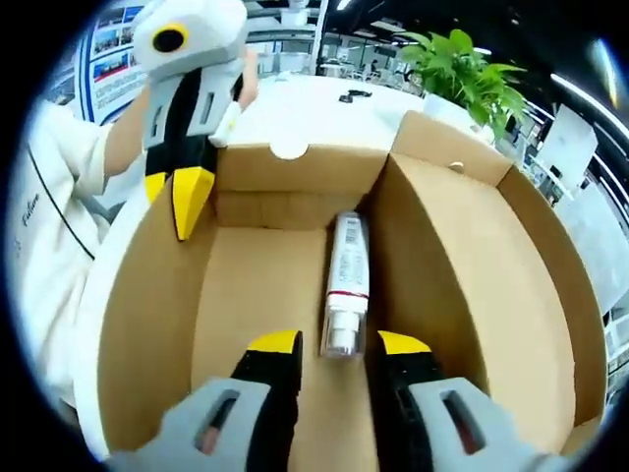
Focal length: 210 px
the point at x=354, y=107 depth (from camera): 536mm
depth to the point at x=272, y=306: 148mm
range to the point at x=252, y=384: 55mm
less depth (the point at x=271, y=331 vs the point at x=162, y=225): The point at x=162, y=225
